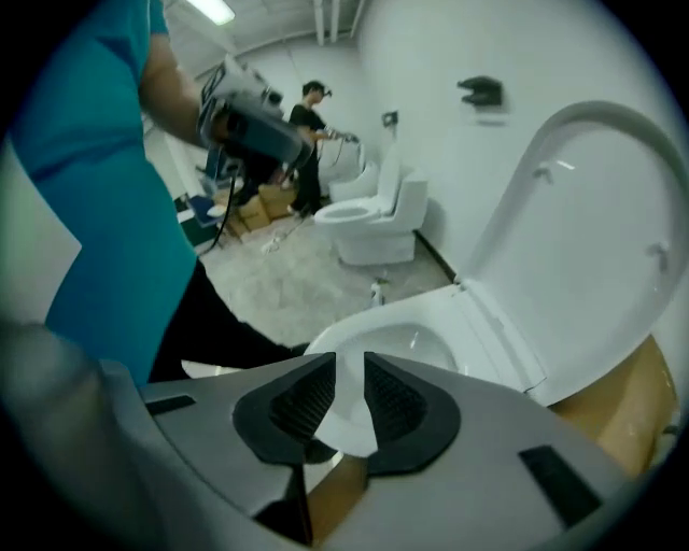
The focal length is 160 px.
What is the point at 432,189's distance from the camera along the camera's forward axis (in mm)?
998

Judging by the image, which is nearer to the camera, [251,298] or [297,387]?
[297,387]

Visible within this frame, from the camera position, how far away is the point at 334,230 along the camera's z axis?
1.039 meters

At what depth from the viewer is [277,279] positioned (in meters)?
1.314

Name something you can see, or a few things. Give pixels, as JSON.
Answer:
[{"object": "lid", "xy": [603, 237]}]

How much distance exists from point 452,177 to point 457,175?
42mm

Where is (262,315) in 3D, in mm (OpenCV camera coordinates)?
(-600, 300, 1057)

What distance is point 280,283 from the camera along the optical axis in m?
1.273

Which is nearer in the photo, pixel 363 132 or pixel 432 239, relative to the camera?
pixel 432 239

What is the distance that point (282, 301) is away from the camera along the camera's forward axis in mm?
1129

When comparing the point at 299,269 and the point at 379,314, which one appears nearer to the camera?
the point at 379,314

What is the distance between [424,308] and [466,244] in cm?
66.1

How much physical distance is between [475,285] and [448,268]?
731 millimetres

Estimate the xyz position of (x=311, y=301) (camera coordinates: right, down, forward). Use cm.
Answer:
(-24.0, 19.4, 109.1)

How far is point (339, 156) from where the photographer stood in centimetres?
218.3

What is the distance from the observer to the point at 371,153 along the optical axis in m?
2.048

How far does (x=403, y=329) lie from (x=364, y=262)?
872mm

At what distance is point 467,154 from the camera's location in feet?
1.886
